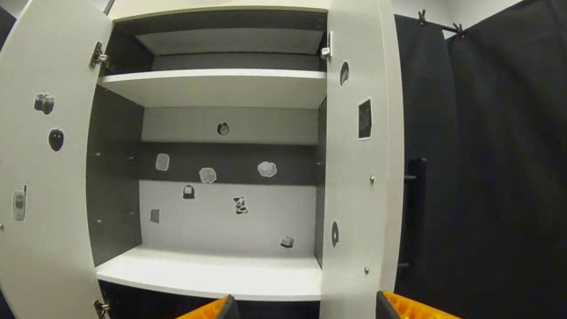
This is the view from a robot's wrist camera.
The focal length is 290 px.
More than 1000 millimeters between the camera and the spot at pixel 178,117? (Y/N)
N

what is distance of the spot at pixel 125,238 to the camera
About 660 millimeters

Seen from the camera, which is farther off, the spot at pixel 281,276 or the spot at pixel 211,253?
The spot at pixel 211,253

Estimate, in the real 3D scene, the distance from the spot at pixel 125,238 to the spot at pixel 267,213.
About 425 millimeters

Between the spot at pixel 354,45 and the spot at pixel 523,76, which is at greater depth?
The spot at pixel 523,76

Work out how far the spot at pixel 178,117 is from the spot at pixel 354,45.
About 630 millimeters

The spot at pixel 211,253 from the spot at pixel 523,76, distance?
About 1353 millimeters

